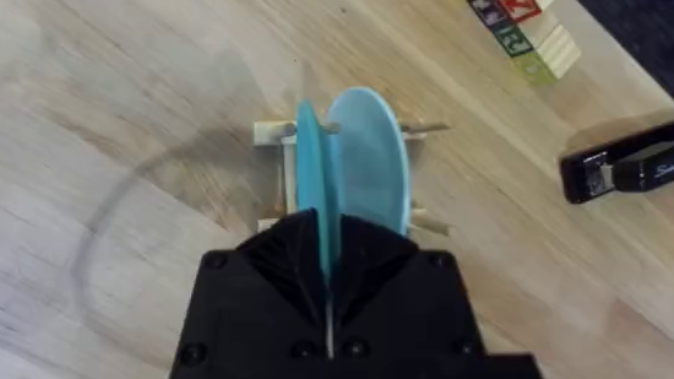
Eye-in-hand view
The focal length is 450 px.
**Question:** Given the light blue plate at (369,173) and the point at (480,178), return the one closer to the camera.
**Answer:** the light blue plate at (369,173)

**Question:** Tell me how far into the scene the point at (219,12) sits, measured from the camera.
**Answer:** 299 millimetres

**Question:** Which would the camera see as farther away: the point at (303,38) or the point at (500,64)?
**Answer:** the point at (500,64)

